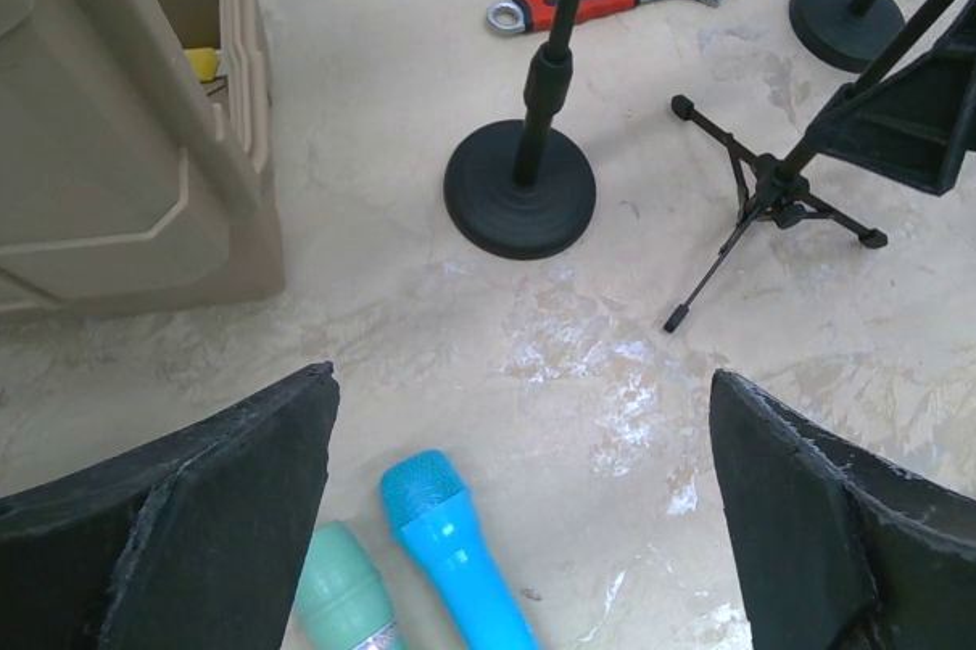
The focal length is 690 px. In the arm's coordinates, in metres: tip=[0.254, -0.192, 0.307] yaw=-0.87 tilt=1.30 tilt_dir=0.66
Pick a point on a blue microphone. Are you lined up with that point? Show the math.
Blue microphone: pixel (429, 509)
Where the gripper would land if it went straight down: (470, 519)
Error right in the picture ≈ -0.022 m
Error up in the picture ≈ 0.004 m
Picture right, in the arm's axes = (cos(yaw), sin(yaw)) = (cos(-0.87), sin(-0.87)) = (0.645, -0.764)
Picture up, in the arm's axes = (-sin(yaw), cos(yaw)) = (0.764, 0.645)
Move = error right × picture right + error up × picture up = -0.022 × (0.645, -0.764) + 0.004 × (0.764, 0.645) = (-0.011, 0.019) m
Target = tip + move = (0.254, -0.192) + (-0.011, 0.019) = (0.243, -0.173) m
Distance to move = √((-0.011)² + 0.019²) = 0.022 m
Lined up (within 0.02 m)? 0.022 ≥ 0.02, so no
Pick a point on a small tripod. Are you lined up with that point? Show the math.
Small tripod: pixel (780, 203)
Where the gripper would land if it went straight down: (470, 519)
Error right in the picture ≈ 0.198 m
Error up in the picture ≈ 0.206 m
Picture right, in the arm's axes = (cos(yaw), sin(yaw)) = (cos(-0.87), sin(-0.87)) = (0.645, -0.764)
Picture up, in the arm's axes = (-sin(yaw), cos(yaw)) = (0.764, 0.645)
Move = error right × picture right + error up × picture up = 0.198 × (0.645, -0.764) + 0.206 × (0.764, 0.645) = (0.285, -0.018) m
Target = tip + move = (0.254, -0.192) + (0.285, -0.018) = (0.539, -0.210) m
Distance to move = √(0.285² + (-0.018)²) = 0.286 m
Lined up (within 0.02 m)? 0.286 ≥ 0.02, so no
